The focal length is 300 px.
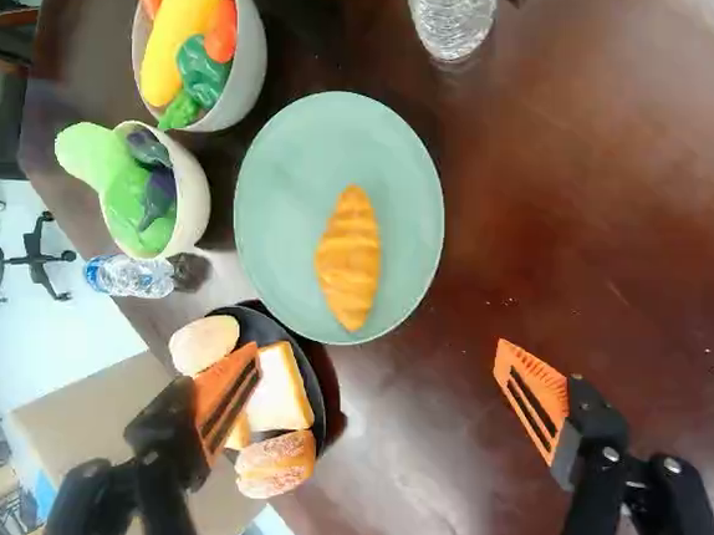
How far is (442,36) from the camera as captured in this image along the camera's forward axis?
22.7cm

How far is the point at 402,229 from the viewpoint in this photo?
28.7 centimetres

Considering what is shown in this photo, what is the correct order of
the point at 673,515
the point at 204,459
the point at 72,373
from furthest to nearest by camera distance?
the point at 72,373 → the point at 204,459 → the point at 673,515

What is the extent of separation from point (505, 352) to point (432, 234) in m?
0.134

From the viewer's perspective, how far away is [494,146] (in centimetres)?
24.8

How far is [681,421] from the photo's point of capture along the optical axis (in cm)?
19.8

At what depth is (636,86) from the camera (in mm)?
200

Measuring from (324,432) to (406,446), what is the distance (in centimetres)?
10.1

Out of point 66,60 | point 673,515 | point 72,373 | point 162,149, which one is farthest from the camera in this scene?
point 72,373

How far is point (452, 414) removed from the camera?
0.935 feet

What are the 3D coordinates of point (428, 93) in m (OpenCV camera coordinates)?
(0.064, -0.153, 0.270)

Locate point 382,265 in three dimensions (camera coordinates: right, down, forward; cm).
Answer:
(2.6, -0.1, 30.0)

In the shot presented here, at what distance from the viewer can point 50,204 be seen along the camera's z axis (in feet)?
2.051

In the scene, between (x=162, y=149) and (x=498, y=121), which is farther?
(x=162, y=149)

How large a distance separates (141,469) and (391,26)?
1.162 feet

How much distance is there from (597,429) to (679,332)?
0.184 meters

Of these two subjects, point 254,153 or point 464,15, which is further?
point 254,153

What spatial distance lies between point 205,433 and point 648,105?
0.335 meters

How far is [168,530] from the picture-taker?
0.267 feet

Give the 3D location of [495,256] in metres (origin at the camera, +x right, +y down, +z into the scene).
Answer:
(0.122, -0.009, 0.255)

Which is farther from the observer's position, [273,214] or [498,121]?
[273,214]

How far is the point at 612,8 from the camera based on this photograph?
203 millimetres

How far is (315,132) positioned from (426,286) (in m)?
0.191
